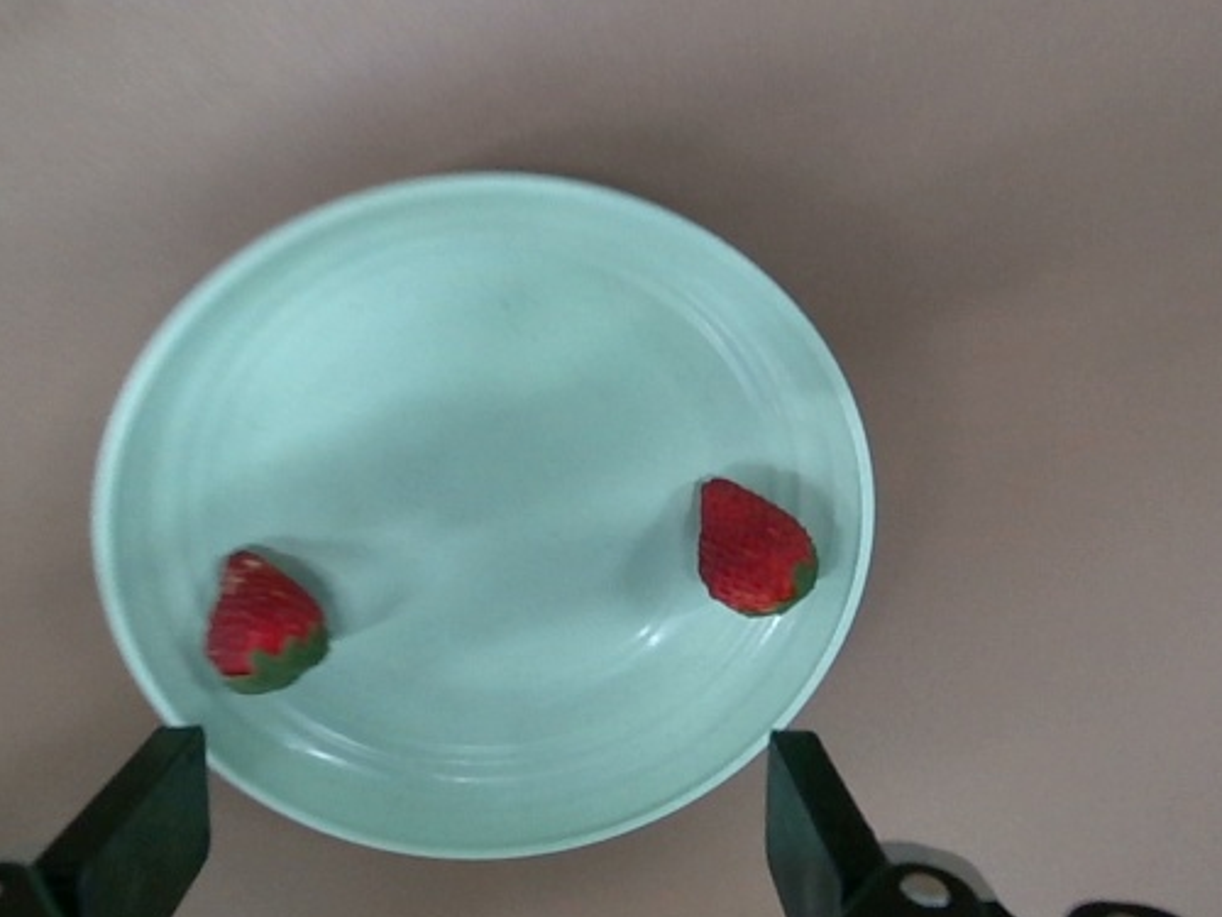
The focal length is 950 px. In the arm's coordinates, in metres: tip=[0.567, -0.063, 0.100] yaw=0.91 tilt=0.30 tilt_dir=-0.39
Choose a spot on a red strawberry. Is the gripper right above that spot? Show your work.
Red strawberry: pixel (756, 551)
Going straight down, the gripper lands at: (479, 482)
Offset right in the image ≈ 0.069 m
Offset up in the image ≈ -0.009 m
Image right, in the arm's axes = (cos(yaw), sin(yaw)) = (cos(0.91), sin(0.91)) = (0.614, 0.790)
Image up, in the arm's axes = (-sin(yaw), cos(yaw)) = (-0.790, 0.614)
Move = offset right × image right + offset up × image up = 0.069 × (0.614, 0.790) + (-0.009) × (-0.790, 0.614) = (0.049, 0.049) m
Goal = tip + move = (0.567, -0.063) + (0.049, 0.049) = (0.616, -0.014) m
Length of the move = √(0.049² + 0.049²) = 0.069 m
Lined up (within 0.02 m)? 0.069 ≥ 0.02, so no
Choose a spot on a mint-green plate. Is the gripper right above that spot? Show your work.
Mint-green plate: pixel (458, 392)
Going straight down, the gripper lands at: (479, 482)
Offset right in the image ≈ -0.004 m
Offset up in the image ≈ 0.027 m
Image right, in the arm's axes = (cos(yaw), sin(yaw)) = (cos(0.91), sin(0.91)) = (0.614, 0.790)
Image up, in the arm's axes = (-sin(yaw), cos(yaw)) = (-0.790, 0.614)
Move = offset right × image right + offset up × image up = -0.004 × (0.614, 0.790) + 0.027 × (-0.790, 0.614) = (-0.024, 0.013) m
Goal = tip + move = (0.567, -0.063) + (-0.024, 0.013) = (0.543, -0.050) m
Length of the move = √((-0.024)² + 0.013²) = 0.027 m
Lined up (within 0.02 m)? 0.027 ≥ 0.02, so no
